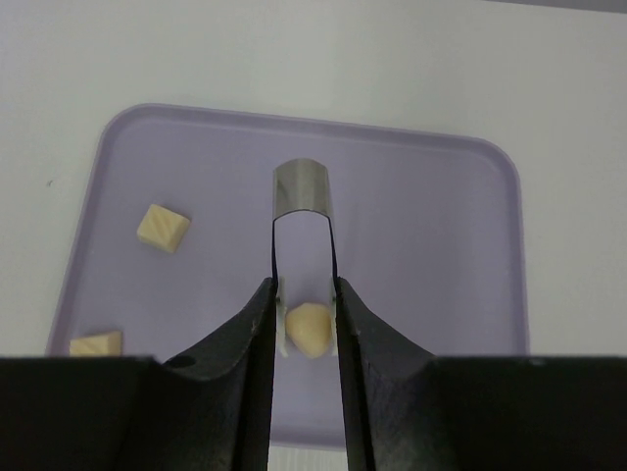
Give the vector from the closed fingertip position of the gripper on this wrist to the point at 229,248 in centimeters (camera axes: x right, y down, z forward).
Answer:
(-5.5, -1.2, 11.8)

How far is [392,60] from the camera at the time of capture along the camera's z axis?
320 millimetres

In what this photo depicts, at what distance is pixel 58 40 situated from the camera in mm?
307

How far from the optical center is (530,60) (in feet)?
1.07

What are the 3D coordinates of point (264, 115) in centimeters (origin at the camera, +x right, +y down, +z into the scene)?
(-3.6, -9.1, 29.0)

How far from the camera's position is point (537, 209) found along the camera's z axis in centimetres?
29.0

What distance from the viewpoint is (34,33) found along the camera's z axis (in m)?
0.31

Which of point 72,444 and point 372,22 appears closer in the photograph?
point 72,444

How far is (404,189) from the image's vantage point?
0.937 feet

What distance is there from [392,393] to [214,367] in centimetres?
4.0

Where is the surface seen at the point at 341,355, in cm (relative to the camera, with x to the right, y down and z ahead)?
(0.9, 3.7, 11.8)

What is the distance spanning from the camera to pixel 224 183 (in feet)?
0.92

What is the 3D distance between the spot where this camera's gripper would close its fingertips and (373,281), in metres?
0.13

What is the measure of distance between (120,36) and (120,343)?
0.803 ft

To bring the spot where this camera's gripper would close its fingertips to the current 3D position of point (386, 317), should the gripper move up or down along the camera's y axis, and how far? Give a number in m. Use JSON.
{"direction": "down", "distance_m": 0.034}

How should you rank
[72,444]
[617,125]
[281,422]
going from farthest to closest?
[617,125] > [281,422] > [72,444]

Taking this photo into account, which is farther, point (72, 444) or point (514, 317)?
point (514, 317)

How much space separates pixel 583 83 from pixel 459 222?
0.18 metres

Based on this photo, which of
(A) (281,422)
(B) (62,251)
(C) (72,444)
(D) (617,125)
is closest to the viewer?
(C) (72,444)

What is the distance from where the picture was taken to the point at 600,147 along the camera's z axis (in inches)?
12.12

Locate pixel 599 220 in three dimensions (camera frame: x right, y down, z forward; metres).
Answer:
(0.220, -0.012, 0.290)

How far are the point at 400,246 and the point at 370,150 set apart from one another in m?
0.08

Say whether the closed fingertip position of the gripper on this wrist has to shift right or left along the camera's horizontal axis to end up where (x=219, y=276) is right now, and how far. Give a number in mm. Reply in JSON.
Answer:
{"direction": "left", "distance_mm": 61}

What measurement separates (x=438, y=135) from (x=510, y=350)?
16.3 centimetres

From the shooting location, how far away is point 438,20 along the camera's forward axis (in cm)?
33.4

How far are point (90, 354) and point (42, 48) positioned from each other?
24.8 centimetres
